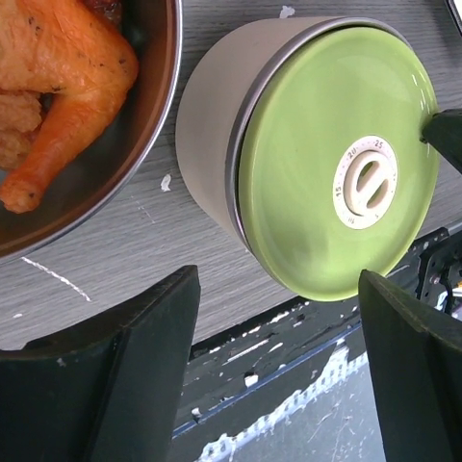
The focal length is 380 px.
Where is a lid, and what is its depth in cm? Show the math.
Pixel: (337, 170)
Edge pixels: (299, 294), (379, 29)
Apparent span = sqrt((379 - 299)**2 + (294 - 29)**2) = 277 px
Actual span ~ 11.1 cm
Depth = focal length * actual span / apparent span = 380 * 11.1 / 277 = 15.2 cm
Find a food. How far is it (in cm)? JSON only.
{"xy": [57, 47], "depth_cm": 11.0}
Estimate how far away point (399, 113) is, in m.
0.171
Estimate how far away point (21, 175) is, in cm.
10.5
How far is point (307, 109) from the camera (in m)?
0.140
